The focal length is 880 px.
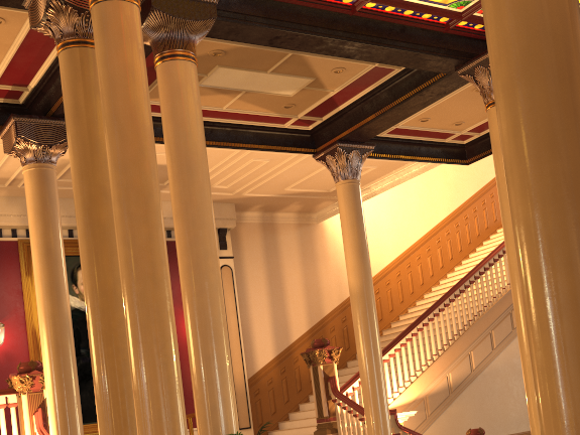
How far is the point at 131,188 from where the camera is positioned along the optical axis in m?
6.55

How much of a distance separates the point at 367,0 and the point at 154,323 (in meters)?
4.33

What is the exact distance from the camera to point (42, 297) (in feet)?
33.3

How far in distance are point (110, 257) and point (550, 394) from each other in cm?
486

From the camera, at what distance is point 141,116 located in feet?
22.1

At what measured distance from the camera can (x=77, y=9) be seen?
751cm

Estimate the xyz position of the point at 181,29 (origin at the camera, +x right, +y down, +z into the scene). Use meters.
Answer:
(-0.93, -1.58, 8.04)

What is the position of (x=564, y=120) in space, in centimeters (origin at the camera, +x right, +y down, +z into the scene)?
(95, -34, 306)

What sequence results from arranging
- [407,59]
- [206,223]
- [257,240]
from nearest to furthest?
[206,223], [407,59], [257,240]

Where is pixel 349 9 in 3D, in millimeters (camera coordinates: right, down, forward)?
(596, -2072, 9276)

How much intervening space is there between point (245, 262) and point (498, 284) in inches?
197

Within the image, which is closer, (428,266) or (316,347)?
(316,347)

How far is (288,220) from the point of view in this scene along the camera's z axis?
1816 cm

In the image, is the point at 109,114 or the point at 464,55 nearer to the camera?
the point at 109,114

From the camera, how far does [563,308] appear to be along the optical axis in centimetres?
293

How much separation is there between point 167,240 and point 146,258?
10.1 m

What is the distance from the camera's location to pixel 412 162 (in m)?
15.5

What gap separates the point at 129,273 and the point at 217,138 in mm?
5970

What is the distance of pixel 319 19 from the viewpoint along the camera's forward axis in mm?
9183

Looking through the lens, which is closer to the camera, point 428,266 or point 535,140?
point 535,140

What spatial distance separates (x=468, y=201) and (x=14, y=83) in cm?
1277

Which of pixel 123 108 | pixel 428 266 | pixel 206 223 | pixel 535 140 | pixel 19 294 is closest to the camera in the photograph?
pixel 535 140

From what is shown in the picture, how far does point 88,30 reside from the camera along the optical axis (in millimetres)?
7612
